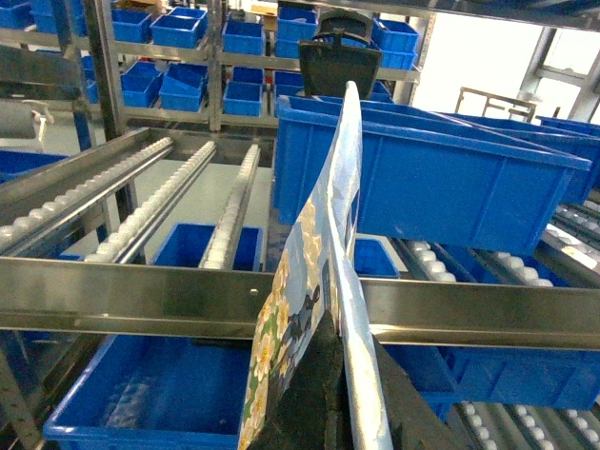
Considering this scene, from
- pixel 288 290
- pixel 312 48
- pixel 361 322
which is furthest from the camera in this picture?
pixel 312 48

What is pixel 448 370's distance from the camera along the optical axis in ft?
2.906

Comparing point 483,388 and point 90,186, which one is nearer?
point 90,186

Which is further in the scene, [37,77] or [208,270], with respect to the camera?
[37,77]

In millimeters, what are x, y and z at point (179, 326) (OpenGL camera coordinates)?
(-153, -130, -483)

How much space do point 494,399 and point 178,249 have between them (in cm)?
115.0

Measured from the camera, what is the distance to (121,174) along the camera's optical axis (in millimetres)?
908

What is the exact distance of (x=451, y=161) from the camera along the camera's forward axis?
1.846 feet

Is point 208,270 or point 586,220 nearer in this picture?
point 208,270

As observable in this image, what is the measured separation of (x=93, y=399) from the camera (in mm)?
786

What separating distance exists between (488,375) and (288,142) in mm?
815

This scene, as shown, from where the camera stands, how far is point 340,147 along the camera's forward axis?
11.6 centimetres

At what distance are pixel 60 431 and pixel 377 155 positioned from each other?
693 millimetres

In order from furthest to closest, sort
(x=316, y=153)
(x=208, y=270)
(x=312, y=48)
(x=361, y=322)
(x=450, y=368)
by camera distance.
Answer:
1. (x=312, y=48)
2. (x=450, y=368)
3. (x=316, y=153)
4. (x=208, y=270)
5. (x=361, y=322)

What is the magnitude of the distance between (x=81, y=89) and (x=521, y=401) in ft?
4.797

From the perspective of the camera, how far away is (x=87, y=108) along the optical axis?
1.097m

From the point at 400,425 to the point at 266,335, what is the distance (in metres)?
0.117

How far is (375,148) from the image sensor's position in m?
0.551

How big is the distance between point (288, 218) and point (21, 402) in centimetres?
65.7

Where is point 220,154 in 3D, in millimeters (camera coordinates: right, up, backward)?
(-268, 238, -1295)

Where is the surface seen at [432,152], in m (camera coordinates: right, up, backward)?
(0.194, 0.106, -0.556)

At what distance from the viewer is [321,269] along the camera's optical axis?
108 millimetres

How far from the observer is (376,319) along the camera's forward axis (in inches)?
19.44
